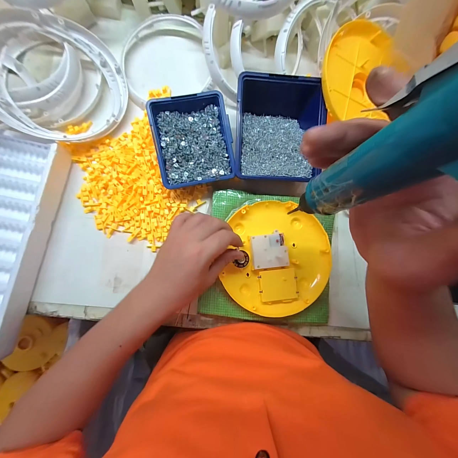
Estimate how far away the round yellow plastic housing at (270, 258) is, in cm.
33.1
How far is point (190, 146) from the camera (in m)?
0.31
